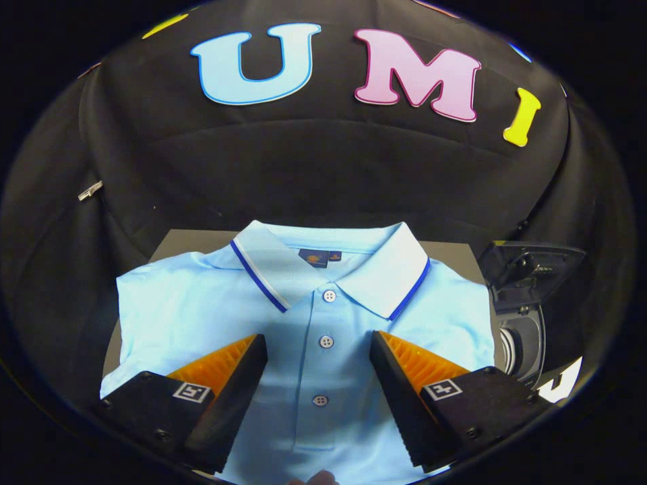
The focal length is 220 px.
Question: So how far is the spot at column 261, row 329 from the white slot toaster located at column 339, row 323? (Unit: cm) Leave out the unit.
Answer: not in view

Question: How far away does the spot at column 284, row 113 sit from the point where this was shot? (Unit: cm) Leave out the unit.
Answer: 46.0

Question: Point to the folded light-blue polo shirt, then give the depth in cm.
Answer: column 200, row 316, 15.1 cm

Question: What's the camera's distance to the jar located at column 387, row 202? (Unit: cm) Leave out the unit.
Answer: jar not visible

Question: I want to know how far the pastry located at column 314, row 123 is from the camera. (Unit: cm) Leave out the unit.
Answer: can't see any pastry

